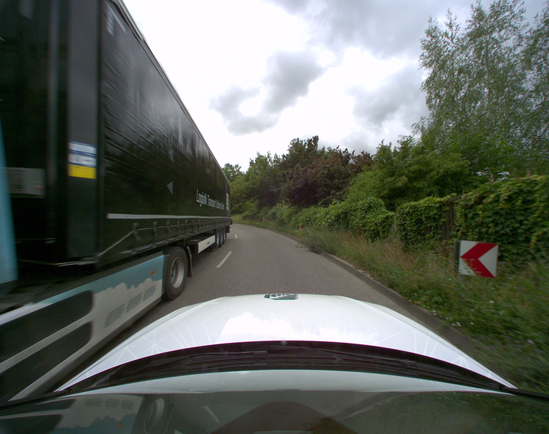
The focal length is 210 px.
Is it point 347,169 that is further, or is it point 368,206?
point 347,169

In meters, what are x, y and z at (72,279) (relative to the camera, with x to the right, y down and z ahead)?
(-2.13, 0.65, 2.12)

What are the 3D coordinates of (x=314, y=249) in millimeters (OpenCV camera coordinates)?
(1541, 1417, 8673)

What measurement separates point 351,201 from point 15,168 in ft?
30.2

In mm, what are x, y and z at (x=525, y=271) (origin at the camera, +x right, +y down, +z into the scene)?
(3291, 736, 2738)

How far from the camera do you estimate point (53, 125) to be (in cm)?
168

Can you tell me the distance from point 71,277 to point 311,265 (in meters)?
5.55

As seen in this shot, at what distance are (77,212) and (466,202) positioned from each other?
5.44m

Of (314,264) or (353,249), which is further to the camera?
(314,264)

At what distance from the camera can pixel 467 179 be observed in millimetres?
7972

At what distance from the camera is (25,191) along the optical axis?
147 cm

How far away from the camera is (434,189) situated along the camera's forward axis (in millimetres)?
7736

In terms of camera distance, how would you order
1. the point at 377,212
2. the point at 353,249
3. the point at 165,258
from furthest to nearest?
the point at 377,212 > the point at 353,249 > the point at 165,258

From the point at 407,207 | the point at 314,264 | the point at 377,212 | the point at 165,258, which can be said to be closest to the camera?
the point at 165,258

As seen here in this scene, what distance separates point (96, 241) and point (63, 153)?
85 centimetres

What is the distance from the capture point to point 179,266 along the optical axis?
13.2ft

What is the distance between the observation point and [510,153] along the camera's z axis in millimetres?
9164

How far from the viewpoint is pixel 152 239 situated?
2.83 meters

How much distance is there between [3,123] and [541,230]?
5416mm

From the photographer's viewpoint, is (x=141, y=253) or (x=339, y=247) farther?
(x=339, y=247)

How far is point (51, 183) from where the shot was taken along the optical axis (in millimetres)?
1645

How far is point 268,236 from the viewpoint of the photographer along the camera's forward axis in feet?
52.8

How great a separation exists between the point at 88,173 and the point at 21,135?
57 centimetres
